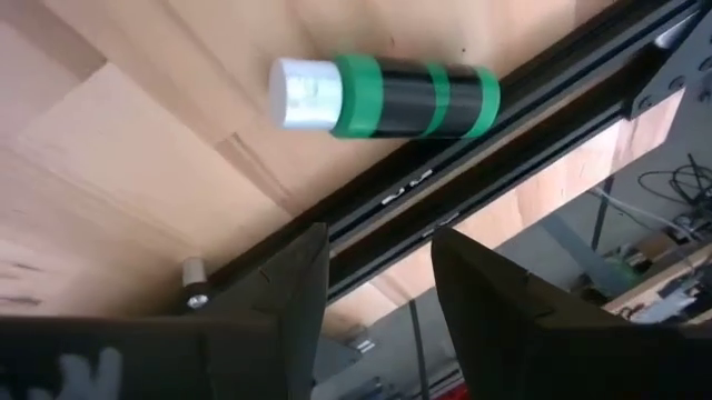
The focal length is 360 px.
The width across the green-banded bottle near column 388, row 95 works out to 3.1 centimeters.
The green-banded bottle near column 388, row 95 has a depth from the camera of 13.8 centimeters.
